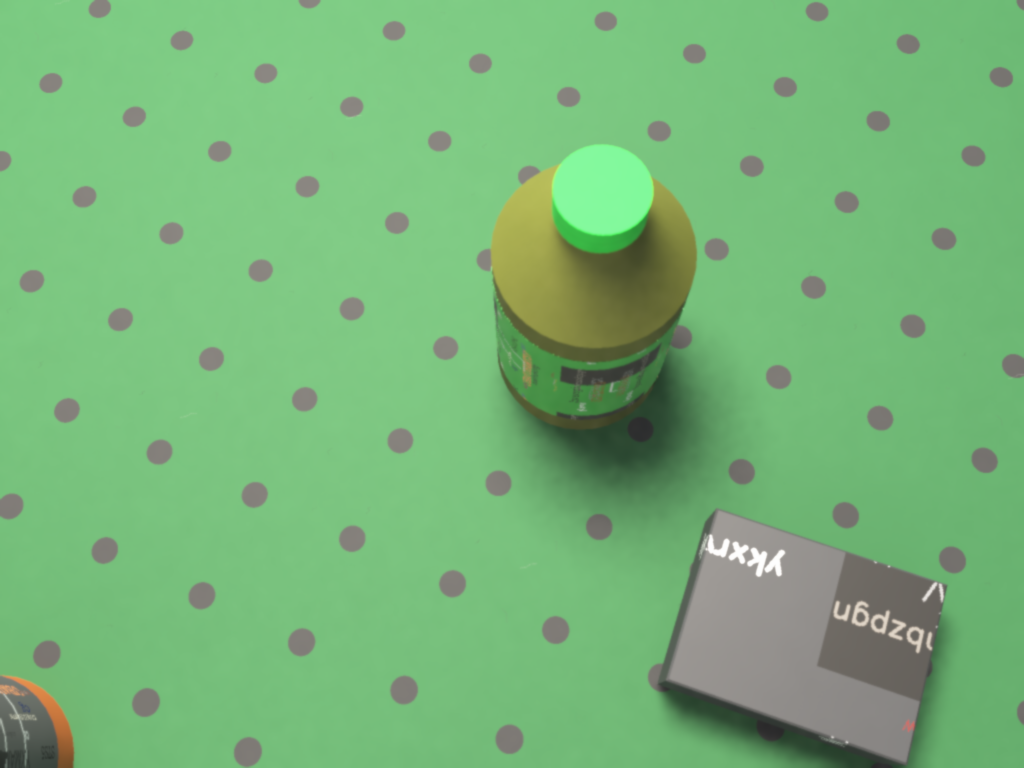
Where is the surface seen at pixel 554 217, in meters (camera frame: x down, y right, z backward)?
(-0.051, 0.013, -0.337)

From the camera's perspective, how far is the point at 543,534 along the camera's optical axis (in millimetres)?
443

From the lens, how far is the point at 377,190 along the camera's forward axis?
1.610 ft

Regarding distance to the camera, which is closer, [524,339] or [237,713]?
[524,339]

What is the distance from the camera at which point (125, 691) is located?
42.5 cm

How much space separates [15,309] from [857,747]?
0.384 meters

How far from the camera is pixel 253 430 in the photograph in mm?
457

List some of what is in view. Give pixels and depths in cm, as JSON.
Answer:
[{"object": "box", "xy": [805, 637], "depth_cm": 40.0}]

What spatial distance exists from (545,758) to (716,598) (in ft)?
0.294

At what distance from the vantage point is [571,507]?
0.446 m

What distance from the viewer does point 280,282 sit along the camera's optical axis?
0.478 m

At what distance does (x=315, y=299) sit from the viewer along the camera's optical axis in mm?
475

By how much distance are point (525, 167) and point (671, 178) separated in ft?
0.215

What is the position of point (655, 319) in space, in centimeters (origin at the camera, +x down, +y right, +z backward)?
(-2.1, 4.7, -36.0)

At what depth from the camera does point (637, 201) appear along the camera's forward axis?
1.077ft

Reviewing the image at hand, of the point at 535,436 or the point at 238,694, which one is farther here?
the point at 535,436

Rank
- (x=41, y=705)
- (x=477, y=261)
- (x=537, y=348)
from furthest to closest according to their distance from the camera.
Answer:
(x=477, y=261) > (x=41, y=705) > (x=537, y=348)

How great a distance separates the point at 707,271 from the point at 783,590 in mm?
145
